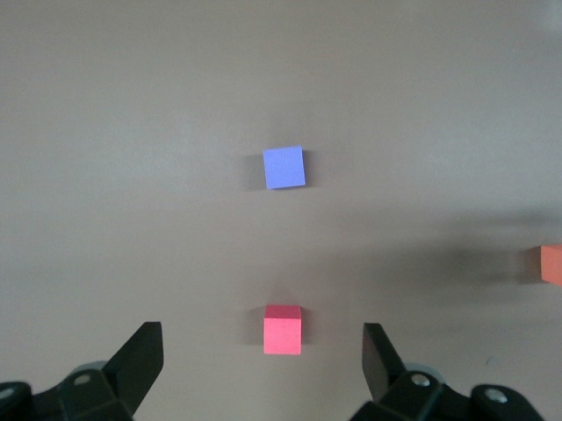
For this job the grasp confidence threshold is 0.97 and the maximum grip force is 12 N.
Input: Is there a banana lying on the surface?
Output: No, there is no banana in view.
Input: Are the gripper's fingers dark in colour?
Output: Yes, the gripper's fingers are black.
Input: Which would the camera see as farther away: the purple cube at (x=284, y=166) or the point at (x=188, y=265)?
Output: The point at (x=188, y=265) is the more distant one.
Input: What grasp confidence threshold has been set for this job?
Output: 0.97
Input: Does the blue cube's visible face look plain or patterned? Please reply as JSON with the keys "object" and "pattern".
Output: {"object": "blue cube", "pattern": "plain"}
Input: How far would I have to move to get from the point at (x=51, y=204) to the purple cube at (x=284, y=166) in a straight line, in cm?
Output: That's roughly 41.8 cm.
